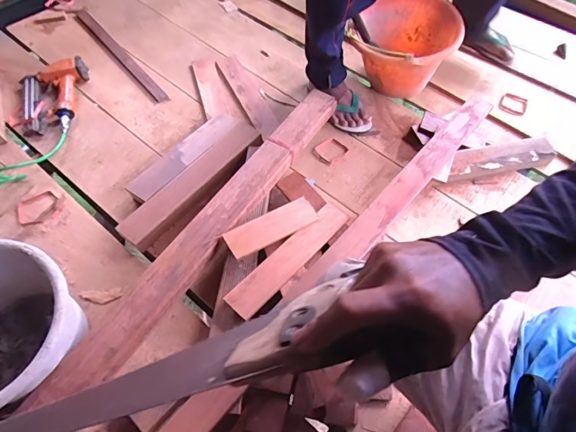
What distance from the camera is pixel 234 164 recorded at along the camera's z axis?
37.99 inches

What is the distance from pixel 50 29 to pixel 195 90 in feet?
1.939

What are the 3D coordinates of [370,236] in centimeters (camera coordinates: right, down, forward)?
(18.1, 4.5, 84.0)

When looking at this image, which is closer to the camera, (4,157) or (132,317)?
(132,317)

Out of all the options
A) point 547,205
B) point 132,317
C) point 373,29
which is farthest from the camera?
point 373,29

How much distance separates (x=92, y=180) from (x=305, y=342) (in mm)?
950

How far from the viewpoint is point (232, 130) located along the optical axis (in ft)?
3.455

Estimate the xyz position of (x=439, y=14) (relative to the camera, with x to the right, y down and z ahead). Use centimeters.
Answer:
(43.2, -57.2, 107.3)

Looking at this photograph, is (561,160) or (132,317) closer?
(132,317)

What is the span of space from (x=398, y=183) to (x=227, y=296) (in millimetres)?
460

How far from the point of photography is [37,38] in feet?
4.408

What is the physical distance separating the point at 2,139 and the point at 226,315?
81.9cm

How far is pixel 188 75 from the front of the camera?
1212mm

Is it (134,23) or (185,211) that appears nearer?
(185,211)

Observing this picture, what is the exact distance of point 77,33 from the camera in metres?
1.352

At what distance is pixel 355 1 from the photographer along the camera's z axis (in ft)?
2.791

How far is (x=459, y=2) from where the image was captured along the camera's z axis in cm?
171.7

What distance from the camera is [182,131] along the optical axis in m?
1.123

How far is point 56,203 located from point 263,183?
50.7 cm

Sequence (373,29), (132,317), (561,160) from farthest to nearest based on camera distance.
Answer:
1. (373,29)
2. (561,160)
3. (132,317)

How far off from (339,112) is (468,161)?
0.373m

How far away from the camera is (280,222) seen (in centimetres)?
87.3

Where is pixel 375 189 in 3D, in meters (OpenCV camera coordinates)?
(0.232, -0.071, 1.013)
